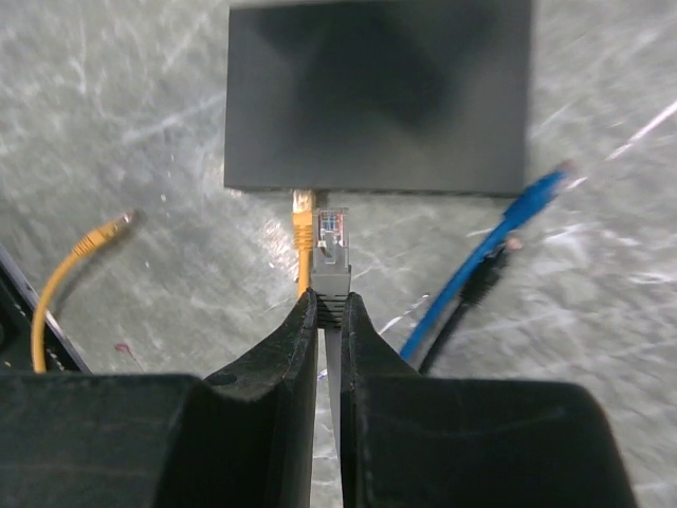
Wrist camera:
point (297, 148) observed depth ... 221 mm
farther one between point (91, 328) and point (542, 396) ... point (91, 328)
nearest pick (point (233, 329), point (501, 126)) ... point (501, 126)
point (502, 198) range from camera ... 229 mm
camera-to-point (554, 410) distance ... 32 mm
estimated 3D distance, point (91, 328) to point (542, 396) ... 310 mm
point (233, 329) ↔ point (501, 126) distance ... 192 mm
